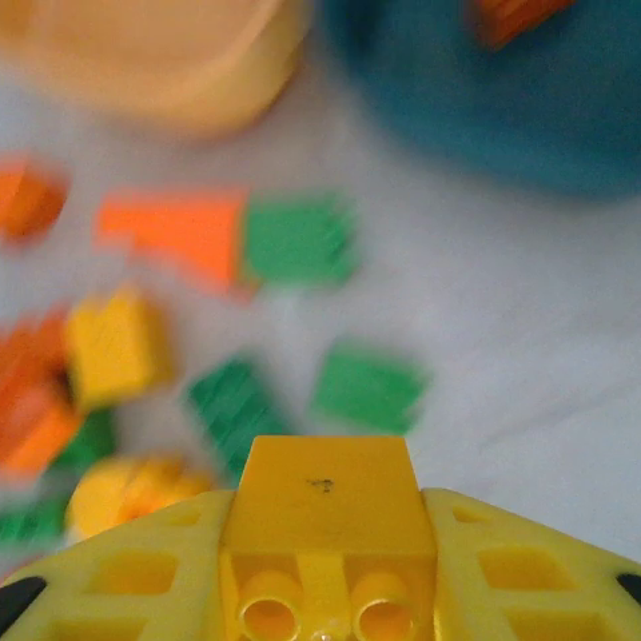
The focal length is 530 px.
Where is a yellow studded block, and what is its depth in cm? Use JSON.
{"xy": [118, 341], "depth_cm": 21.4}
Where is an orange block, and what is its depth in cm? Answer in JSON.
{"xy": [14, 199], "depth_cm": 22.8}
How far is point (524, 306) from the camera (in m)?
0.22
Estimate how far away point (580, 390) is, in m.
0.21
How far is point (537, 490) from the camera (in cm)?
21.4
